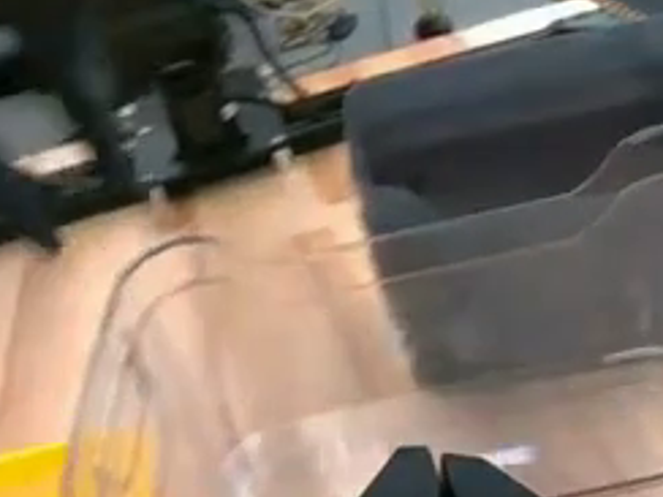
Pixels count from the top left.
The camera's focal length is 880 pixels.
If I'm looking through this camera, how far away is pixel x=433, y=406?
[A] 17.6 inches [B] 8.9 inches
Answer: A
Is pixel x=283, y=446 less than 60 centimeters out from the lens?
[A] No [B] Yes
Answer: B
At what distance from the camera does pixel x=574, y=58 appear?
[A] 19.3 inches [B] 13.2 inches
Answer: A
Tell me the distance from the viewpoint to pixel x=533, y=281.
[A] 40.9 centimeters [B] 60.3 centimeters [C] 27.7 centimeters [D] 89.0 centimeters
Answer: A
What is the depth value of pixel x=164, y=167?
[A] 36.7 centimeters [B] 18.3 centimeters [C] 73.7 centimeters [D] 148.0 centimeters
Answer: C
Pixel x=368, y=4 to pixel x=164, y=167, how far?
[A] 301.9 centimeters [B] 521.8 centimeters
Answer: A
